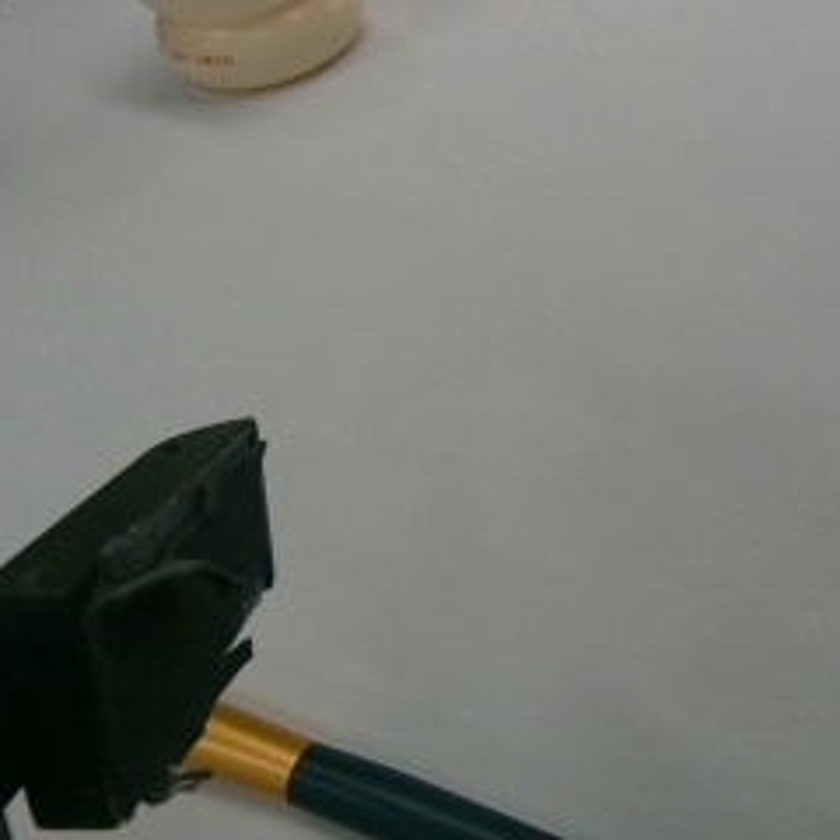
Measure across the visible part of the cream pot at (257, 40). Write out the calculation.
Actual size ≈ 8.7 cm
Edges: (162, 47), (348, 47)
Apparent size = 348 - 162 = 186 px
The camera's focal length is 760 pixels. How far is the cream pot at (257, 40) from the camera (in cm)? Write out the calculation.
Depth = focal length × actual size / apparent size = 760 × 8.7 / 186 = 35.5 cm
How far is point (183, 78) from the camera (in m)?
0.390
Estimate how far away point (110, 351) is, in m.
0.260
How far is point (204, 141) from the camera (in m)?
0.344
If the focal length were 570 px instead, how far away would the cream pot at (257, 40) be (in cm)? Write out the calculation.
Depth = focal length × actual size / apparent size = 570 × 8.7 / 186 = 26.7 cm
